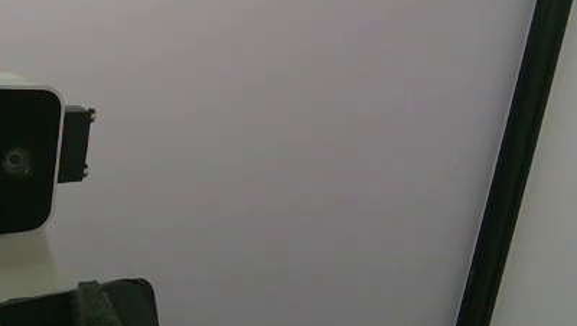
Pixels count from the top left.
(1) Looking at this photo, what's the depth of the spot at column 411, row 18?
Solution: 0.764 m
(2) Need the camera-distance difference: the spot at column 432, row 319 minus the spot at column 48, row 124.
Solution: 0.740 m
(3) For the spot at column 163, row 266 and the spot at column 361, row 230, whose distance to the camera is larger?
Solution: The spot at column 361, row 230
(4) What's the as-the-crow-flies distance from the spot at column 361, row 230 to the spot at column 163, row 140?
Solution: 0.285 m
